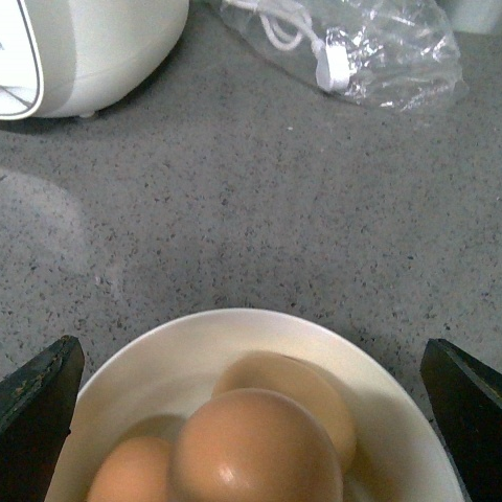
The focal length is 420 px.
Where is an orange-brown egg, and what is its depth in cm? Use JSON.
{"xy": [249, 447], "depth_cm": 8.2}
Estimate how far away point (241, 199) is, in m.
0.252
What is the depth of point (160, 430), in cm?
13.8
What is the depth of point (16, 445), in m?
0.073
